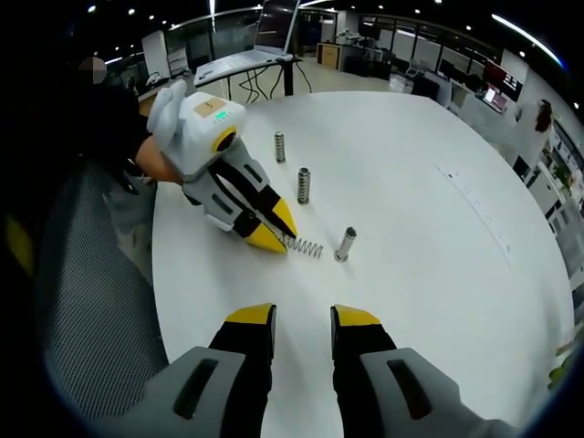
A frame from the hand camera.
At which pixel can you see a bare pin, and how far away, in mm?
[346, 243], 192 mm
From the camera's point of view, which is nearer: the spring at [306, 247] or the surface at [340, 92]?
spring at [306, 247]
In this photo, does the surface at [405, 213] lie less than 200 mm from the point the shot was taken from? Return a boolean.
false
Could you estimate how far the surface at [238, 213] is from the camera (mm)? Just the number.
187
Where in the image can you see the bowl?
not in this picture
